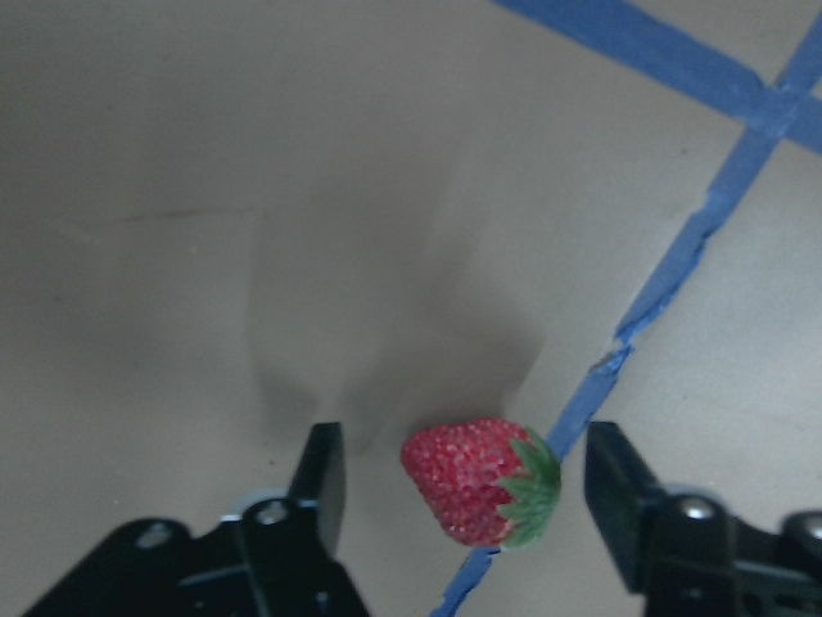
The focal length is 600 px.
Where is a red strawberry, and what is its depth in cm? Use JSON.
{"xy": [486, 474], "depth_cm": 13.9}
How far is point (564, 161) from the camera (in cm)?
12.8
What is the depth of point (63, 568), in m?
0.16
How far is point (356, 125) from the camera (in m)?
0.12
